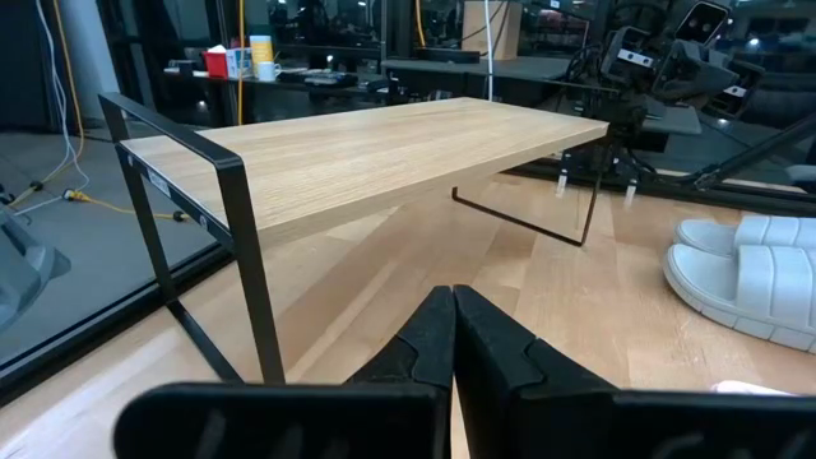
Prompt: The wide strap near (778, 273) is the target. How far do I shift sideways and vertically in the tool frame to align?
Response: 0.301 m right, 0.095 m down

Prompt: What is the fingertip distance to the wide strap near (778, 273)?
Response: 0.385 m

